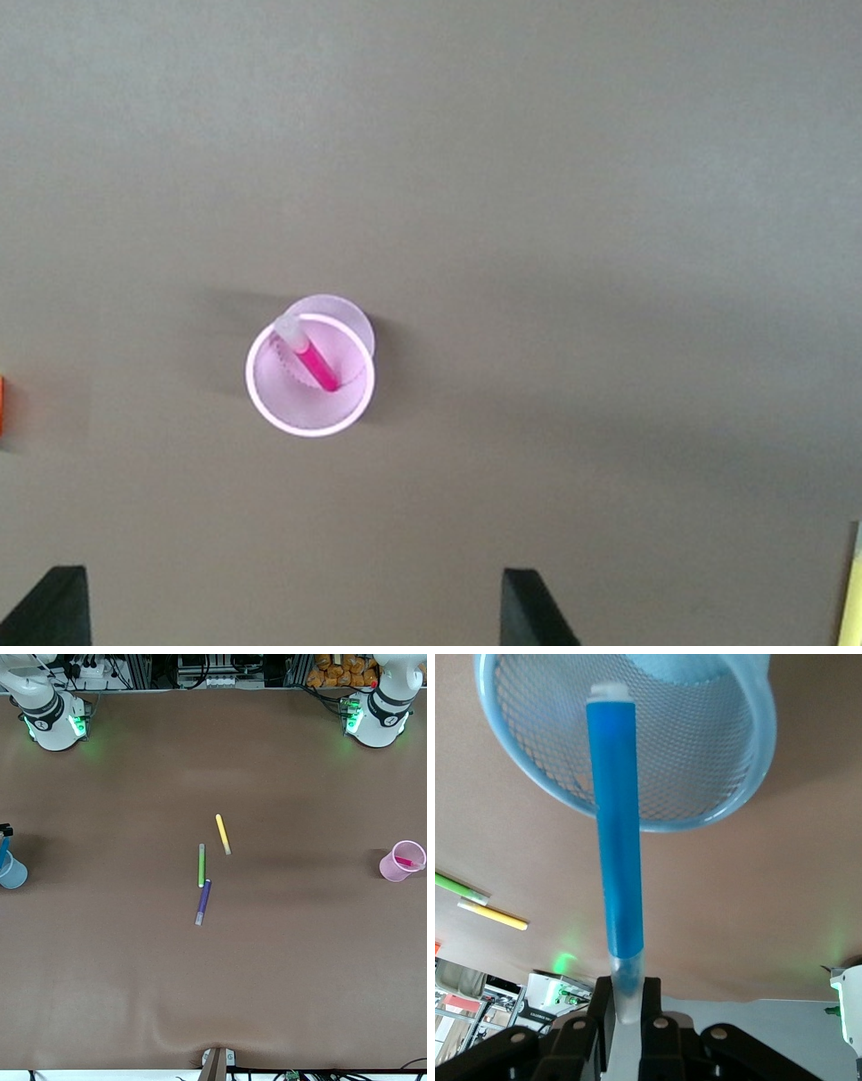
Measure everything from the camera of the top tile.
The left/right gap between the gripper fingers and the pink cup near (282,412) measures three centimetres left.
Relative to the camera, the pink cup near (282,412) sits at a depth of fifty-two centimetres.
